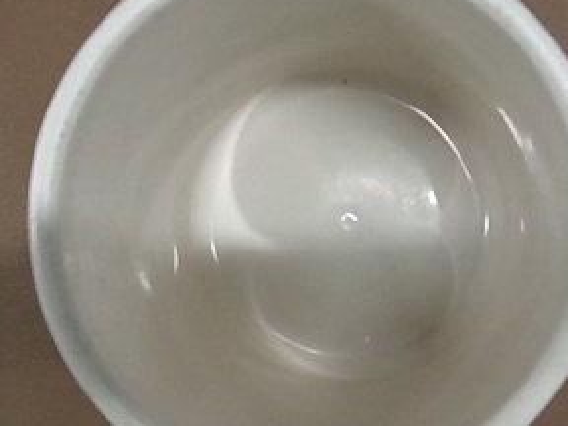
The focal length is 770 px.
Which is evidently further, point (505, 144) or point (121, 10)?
point (505, 144)

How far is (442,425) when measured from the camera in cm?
13.2

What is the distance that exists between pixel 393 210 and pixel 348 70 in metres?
0.04

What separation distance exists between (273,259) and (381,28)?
0.07m

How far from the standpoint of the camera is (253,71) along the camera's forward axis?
0.606 ft

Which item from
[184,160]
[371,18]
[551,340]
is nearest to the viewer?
[551,340]

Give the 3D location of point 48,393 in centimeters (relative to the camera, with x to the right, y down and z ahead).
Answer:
(-6.6, 5.1, 22.1)

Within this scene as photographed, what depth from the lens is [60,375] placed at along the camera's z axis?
220mm

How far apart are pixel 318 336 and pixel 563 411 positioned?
0.224 feet

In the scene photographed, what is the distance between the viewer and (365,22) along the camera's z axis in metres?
0.16

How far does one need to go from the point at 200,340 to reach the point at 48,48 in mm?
97

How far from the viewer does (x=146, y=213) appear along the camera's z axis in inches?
6.74

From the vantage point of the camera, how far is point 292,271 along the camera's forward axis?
0.21m

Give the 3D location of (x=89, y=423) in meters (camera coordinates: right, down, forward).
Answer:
(-0.054, 0.059, 0.219)

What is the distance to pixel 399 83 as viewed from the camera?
19.7 centimetres

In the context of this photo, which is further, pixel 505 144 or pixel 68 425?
pixel 68 425

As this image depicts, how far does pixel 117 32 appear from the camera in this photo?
0.13 metres

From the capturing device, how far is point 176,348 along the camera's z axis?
16.4 centimetres

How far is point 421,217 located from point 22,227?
0.11 metres

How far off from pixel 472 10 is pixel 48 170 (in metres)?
0.07

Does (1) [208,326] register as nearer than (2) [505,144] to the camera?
No

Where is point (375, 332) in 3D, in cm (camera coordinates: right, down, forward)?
(2.5, 3.2, 20.3)

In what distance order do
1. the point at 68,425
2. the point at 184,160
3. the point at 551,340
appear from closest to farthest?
the point at 551,340 → the point at 184,160 → the point at 68,425
